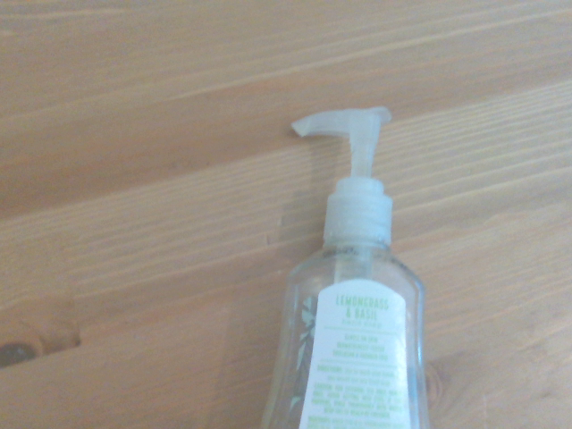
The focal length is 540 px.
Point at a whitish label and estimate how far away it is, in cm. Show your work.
Location: (356, 391)
Endpoints: (312, 353), (405, 353)
Size in the image = 405 - 312 = 93 px
True size ~ 3.4 cm
Distance = focal length * true size / size in the image = 540 * 3.4 / 93 = 19.7 cm
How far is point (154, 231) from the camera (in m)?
0.24
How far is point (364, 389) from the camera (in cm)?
19.4
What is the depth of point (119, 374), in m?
0.22
